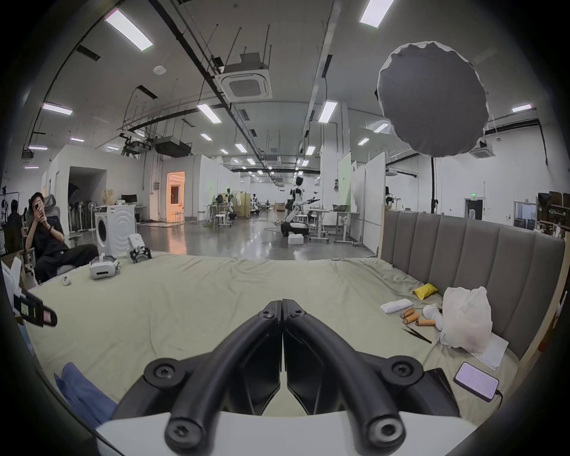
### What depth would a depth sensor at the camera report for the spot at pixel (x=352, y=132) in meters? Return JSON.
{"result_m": 5.97}

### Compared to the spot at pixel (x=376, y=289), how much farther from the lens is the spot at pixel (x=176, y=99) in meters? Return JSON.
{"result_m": 3.20}

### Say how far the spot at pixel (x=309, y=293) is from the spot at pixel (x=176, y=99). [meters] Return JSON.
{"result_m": 6.82}

